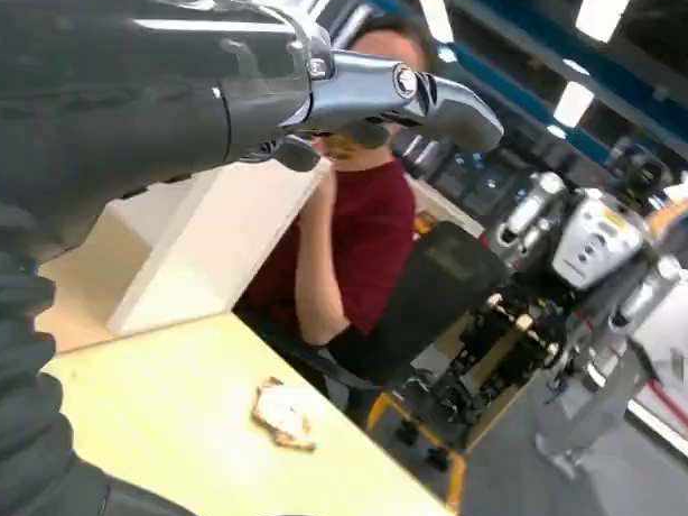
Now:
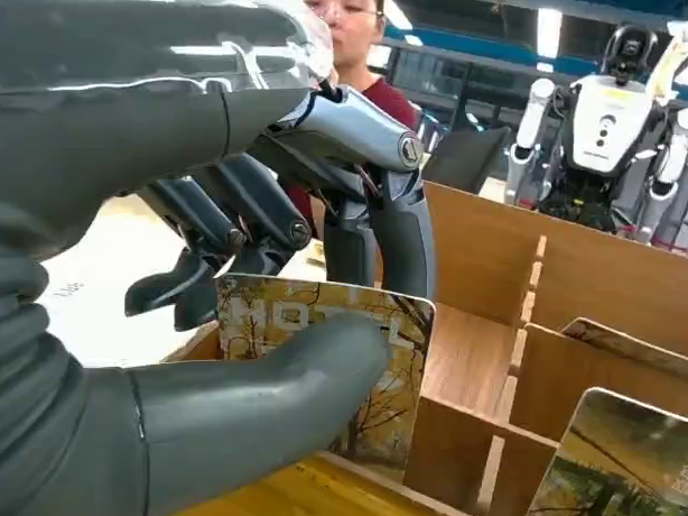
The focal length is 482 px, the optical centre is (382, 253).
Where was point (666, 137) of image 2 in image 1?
[642, 277]
